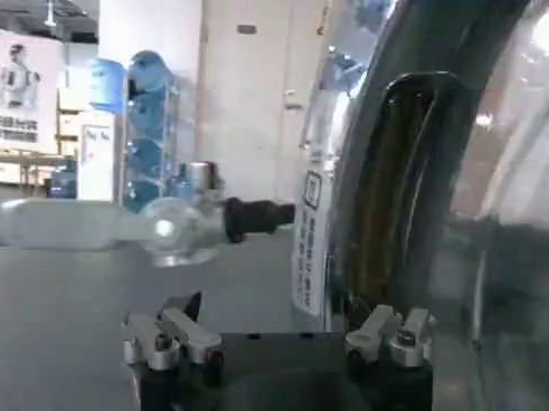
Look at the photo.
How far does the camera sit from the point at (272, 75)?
11.3 feet.
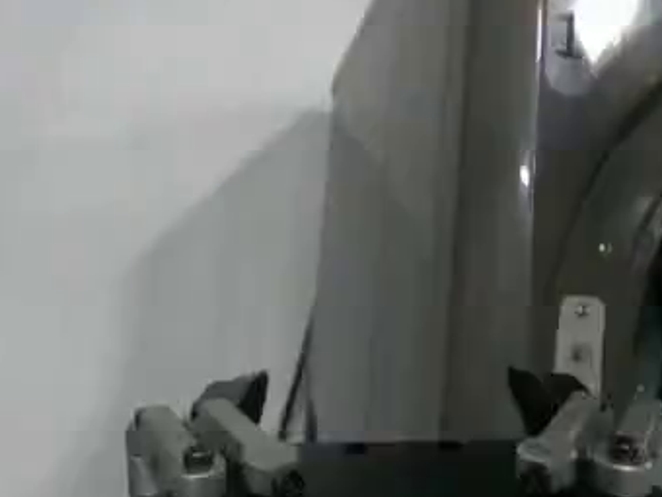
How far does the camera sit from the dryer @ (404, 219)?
1.8 feet.
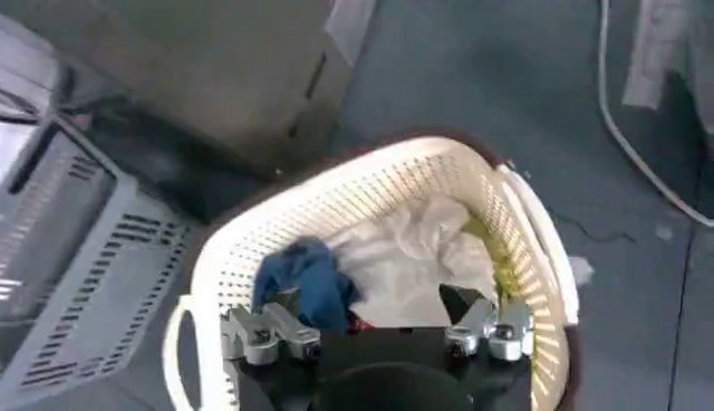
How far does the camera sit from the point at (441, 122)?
2.2 feet.
